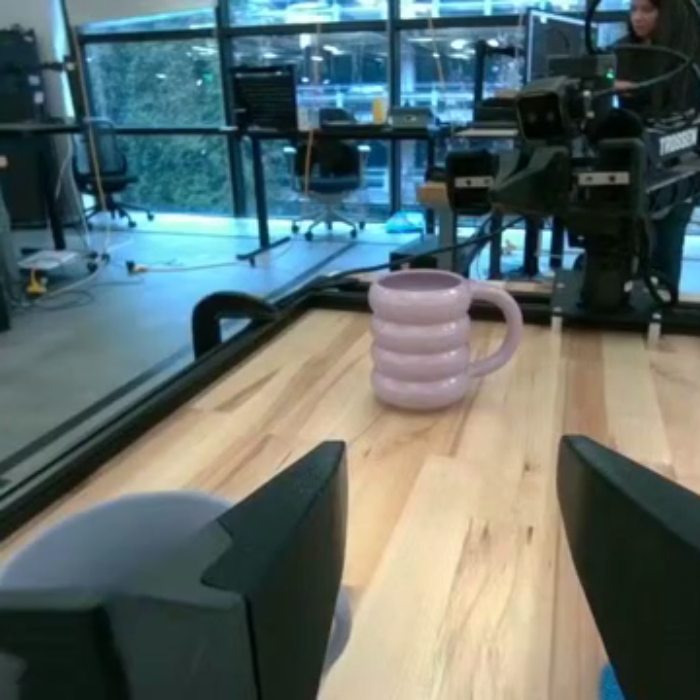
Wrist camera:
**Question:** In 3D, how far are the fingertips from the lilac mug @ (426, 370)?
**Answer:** 414 millimetres

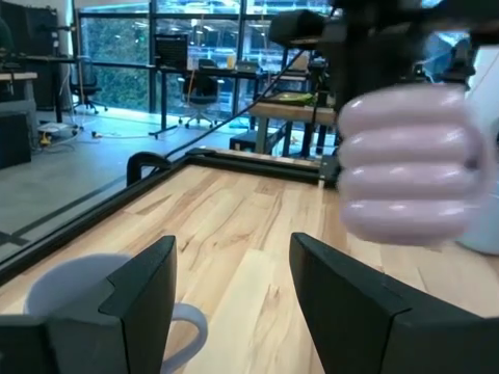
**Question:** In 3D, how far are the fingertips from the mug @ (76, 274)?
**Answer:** 179 millimetres

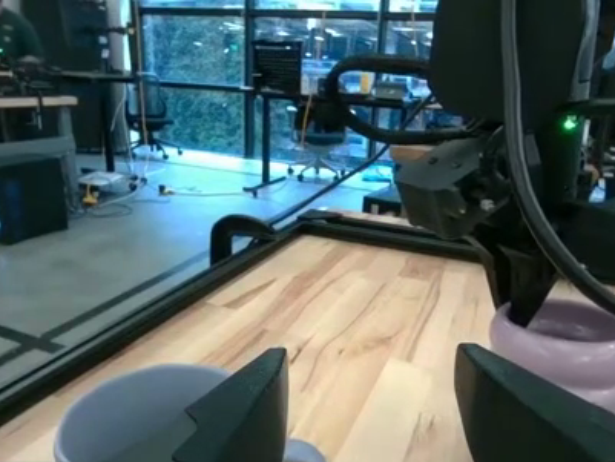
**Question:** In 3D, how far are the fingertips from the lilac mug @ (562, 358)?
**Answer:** 204 millimetres

